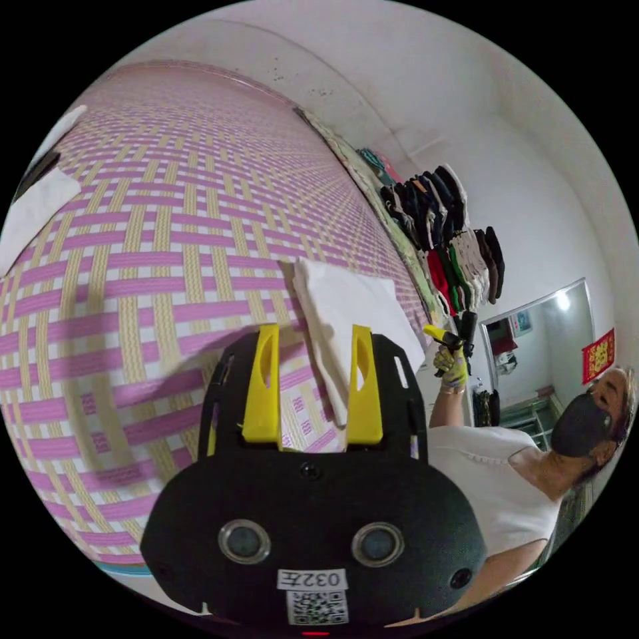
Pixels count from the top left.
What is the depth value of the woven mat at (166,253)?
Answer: 4.5in
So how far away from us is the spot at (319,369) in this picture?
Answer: 7.7in
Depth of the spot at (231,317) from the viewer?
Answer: 5.7in
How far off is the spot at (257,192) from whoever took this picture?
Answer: 8.9in
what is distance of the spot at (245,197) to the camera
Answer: 8.0in
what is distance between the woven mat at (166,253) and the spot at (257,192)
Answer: 7.1in
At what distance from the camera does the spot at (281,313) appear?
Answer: 7.4in
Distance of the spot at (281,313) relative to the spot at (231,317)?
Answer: 2.1in
